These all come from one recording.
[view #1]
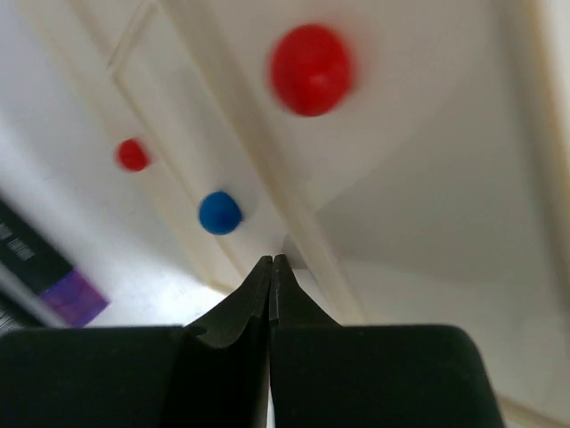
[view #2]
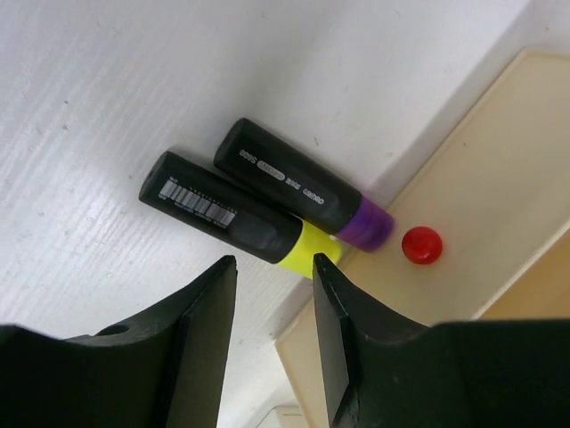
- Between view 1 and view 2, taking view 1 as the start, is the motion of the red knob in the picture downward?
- Yes.
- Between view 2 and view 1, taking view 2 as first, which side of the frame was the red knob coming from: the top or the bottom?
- The bottom.
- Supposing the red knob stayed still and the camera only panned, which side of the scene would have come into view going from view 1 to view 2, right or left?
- Left.
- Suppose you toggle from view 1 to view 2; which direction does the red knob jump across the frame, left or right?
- Right.
